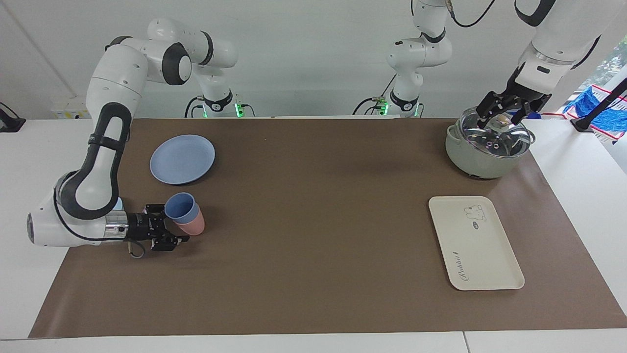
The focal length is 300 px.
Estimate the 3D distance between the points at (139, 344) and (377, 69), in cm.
168.4
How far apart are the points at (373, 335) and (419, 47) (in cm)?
97.1
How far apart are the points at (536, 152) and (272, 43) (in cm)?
133.7
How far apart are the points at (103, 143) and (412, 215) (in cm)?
87.5
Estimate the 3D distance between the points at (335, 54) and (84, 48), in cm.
134.0
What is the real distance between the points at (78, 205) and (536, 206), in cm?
130.1
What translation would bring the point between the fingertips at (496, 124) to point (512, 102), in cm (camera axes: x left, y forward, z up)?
1.6, -8.3, 3.4
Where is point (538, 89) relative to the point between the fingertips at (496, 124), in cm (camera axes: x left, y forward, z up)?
4.0, -19.2, 3.2
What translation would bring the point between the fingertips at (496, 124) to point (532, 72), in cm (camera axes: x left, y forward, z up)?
5.0, -19.1, 6.4
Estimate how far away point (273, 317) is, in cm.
80.6
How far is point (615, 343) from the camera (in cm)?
79.3
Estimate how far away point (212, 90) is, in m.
1.215
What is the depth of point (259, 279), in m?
0.863
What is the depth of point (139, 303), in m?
0.820
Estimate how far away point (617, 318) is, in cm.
82.7
